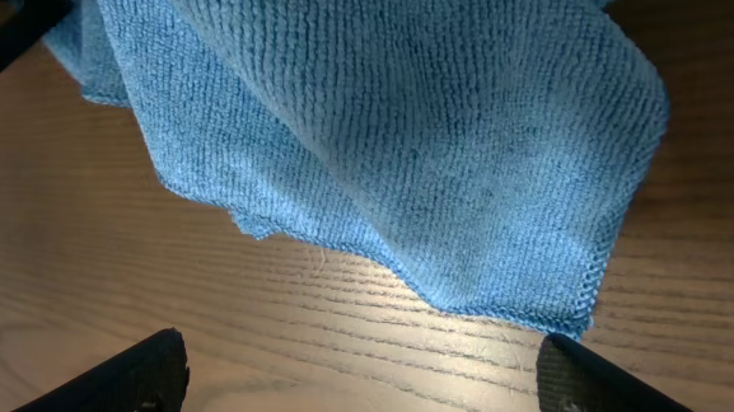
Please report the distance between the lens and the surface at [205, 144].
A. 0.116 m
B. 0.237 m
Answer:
A
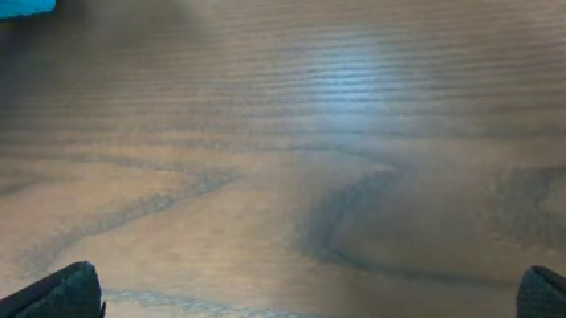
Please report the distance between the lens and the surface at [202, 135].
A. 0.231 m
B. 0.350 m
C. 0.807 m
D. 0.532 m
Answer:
A
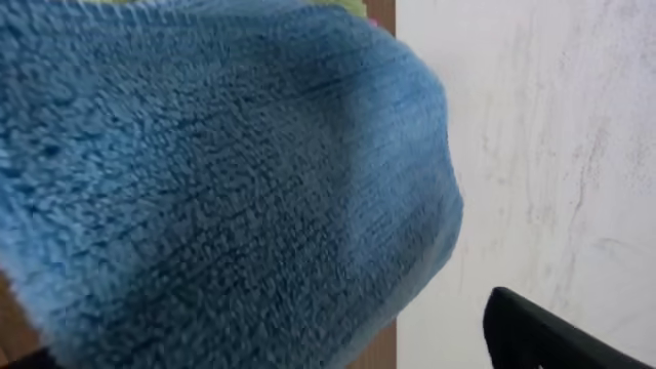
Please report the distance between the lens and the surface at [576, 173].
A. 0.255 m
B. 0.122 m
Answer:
A
